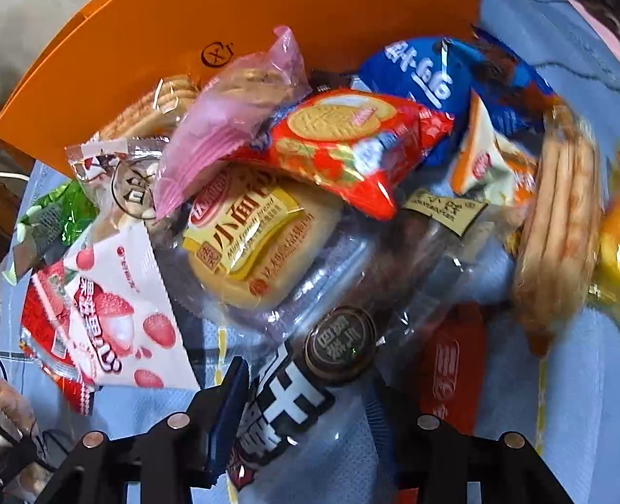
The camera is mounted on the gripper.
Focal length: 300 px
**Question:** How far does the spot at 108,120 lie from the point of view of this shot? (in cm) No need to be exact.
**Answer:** 15 cm

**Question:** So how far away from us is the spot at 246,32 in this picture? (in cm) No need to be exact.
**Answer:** 13 cm

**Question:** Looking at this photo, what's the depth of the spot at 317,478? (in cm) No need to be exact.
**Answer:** 11 cm

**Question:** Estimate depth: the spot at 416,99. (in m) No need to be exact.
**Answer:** 0.12 m

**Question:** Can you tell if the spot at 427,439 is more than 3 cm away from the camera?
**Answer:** yes

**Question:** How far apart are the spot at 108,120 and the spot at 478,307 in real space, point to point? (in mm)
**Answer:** 238 mm

